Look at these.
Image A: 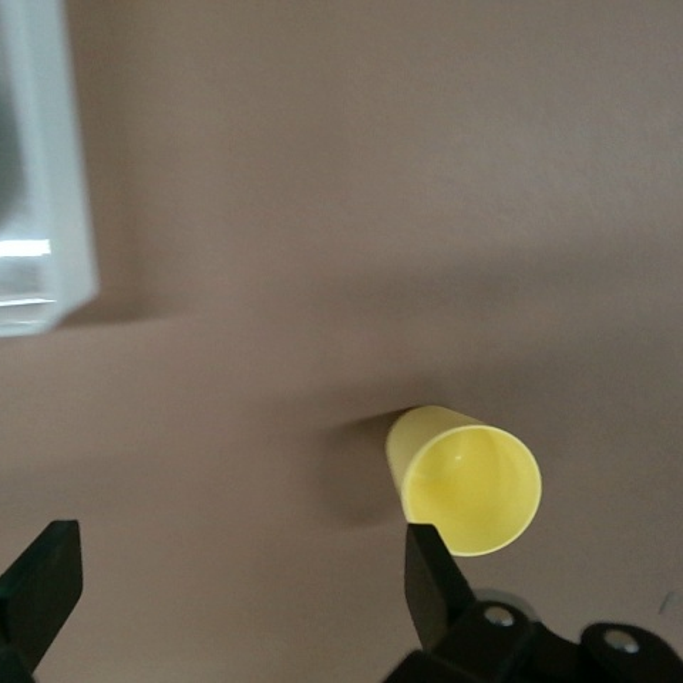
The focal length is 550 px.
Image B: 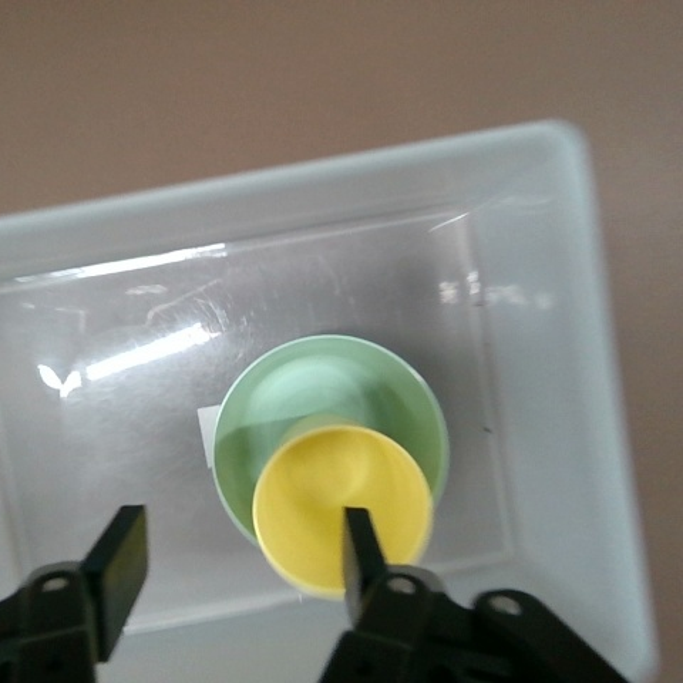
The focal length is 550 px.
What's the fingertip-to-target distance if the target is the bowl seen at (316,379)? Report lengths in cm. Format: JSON {"estimate_cm": 16.8}
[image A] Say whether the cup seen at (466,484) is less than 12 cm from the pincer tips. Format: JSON {"estimate": false}
